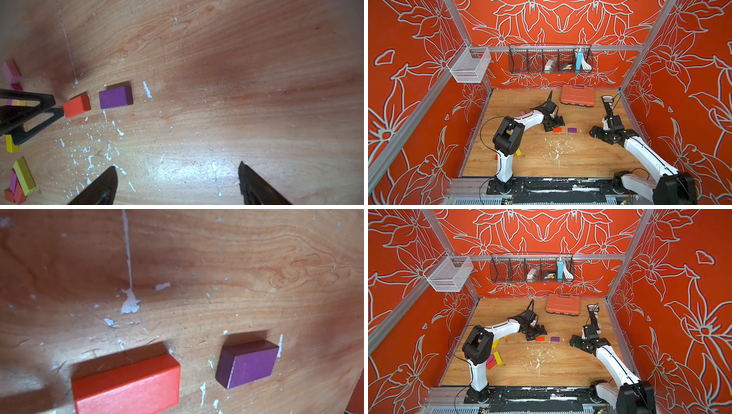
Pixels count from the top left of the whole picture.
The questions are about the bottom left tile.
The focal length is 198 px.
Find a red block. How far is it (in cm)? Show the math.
Location: (125, 398)
Edge pixels: (76, 412), (180, 380)
Size in the image = √((180 − 76)² + (412 − 380)²) = 109 px
Actual size ≈ 5.9 cm
Distance from the camera = focal length × actual size ÷ size in the image = 198 × 5.9 ÷ 109 = 10.7 cm
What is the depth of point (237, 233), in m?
0.130
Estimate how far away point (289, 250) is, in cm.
16.5
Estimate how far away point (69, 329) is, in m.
0.094
